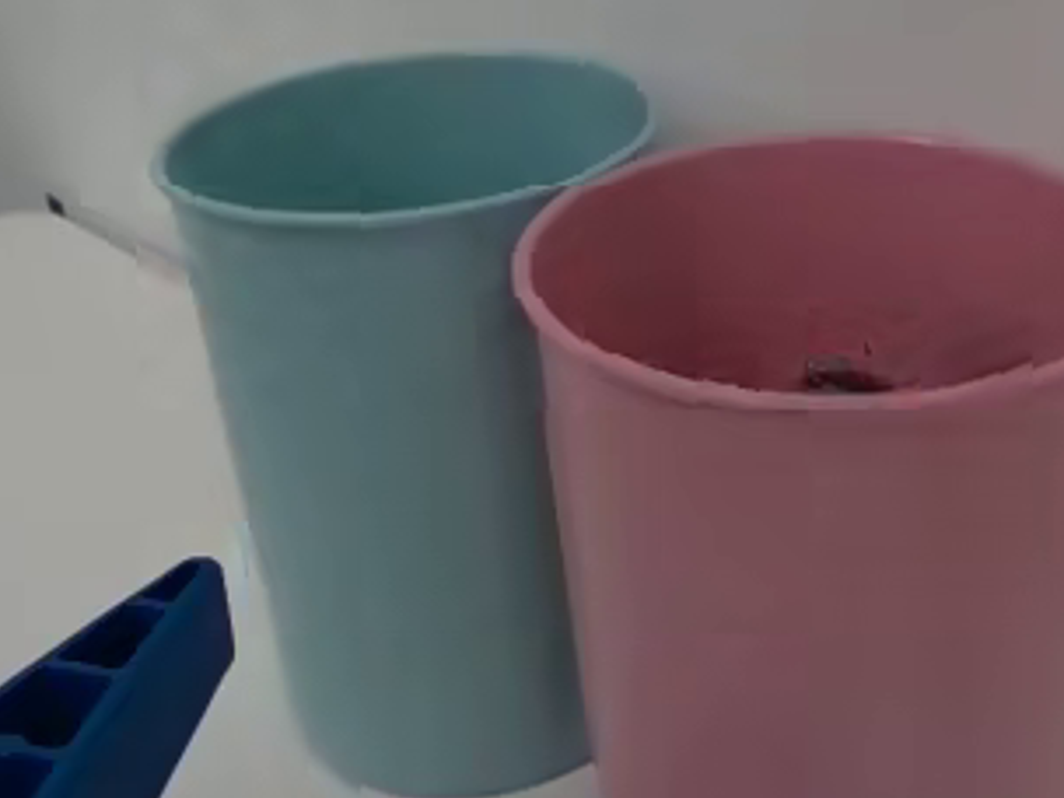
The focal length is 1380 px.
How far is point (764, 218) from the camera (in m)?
0.428
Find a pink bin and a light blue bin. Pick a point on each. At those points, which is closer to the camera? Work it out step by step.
Pink bin: pixel (838, 719), depth ≈ 32.3 cm
Light blue bin: pixel (376, 376), depth ≈ 40.1 cm
Compare the depths: 32.3 < 40.1
Answer: pink bin
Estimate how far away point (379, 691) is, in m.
0.451
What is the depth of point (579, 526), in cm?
34.4
